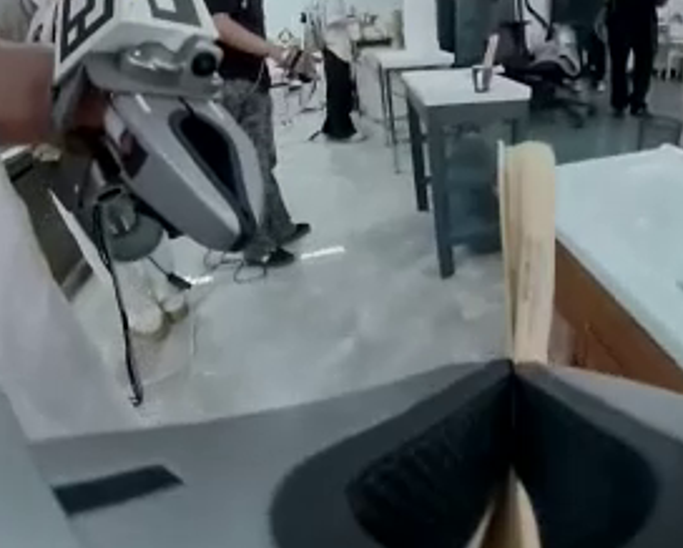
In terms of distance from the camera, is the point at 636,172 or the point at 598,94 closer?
the point at 636,172

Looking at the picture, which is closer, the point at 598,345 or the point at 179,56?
the point at 179,56

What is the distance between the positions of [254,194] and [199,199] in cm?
3.8

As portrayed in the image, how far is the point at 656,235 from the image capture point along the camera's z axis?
0.407 metres

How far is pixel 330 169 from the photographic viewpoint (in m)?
2.884

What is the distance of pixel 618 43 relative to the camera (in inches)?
71.20

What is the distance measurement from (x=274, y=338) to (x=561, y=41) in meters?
2.445

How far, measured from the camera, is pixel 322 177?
9.163 ft

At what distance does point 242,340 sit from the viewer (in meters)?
1.659

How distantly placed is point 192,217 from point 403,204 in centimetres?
209.0

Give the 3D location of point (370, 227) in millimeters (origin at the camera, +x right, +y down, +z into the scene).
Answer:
(148, -246, 2110)

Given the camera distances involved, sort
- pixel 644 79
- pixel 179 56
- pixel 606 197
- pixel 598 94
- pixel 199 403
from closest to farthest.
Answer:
pixel 179 56, pixel 606 197, pixel 199 403, pixel 644 79, pixel 598 94

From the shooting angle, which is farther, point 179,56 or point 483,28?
point 483,28

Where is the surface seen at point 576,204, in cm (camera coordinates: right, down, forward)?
(35.2, -9.5, 50.1)

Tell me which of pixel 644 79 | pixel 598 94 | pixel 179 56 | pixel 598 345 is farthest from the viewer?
pixel 598 94

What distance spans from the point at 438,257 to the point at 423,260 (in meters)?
0.179

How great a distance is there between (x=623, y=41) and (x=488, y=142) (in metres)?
1.552

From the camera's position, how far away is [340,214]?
7.524ft

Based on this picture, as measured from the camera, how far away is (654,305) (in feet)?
1.017

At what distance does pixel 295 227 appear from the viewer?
2.152 m

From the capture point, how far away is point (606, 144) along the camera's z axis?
6.000 ft

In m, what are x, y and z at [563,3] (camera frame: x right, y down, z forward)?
(1.434, -1.915, 1.913)

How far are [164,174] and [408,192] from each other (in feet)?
7.346
